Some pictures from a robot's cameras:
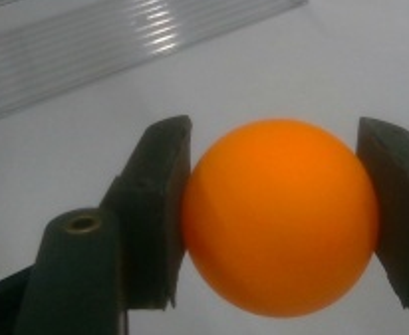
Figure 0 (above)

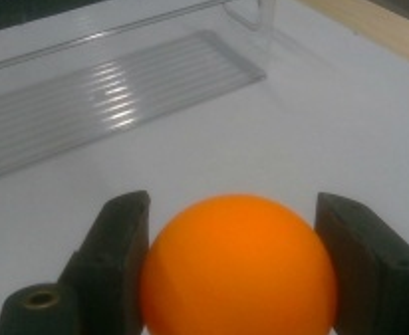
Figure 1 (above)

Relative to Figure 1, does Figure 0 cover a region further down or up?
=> down
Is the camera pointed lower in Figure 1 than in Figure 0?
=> no
